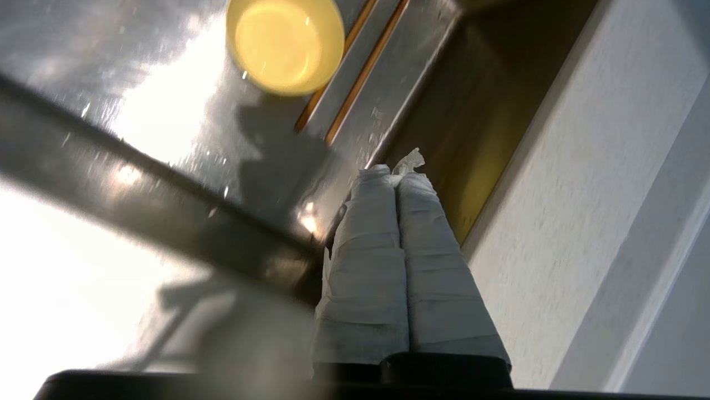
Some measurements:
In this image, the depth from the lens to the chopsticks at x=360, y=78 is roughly 44 cm.
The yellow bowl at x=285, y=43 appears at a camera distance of 40 cm.
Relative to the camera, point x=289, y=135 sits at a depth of 42 cm.
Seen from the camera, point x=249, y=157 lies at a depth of 41 cm.
